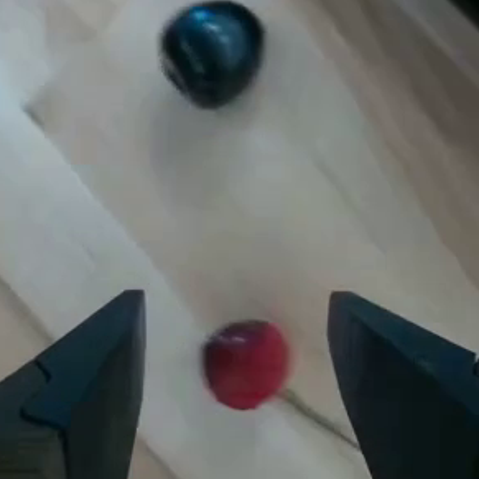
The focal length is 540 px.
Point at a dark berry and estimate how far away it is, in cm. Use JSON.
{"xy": [211, 50], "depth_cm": 12.0}
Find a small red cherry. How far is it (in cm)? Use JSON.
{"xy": [246, 364], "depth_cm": 12.6}
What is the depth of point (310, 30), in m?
0.13
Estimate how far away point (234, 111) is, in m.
0.14
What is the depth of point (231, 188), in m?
0.14
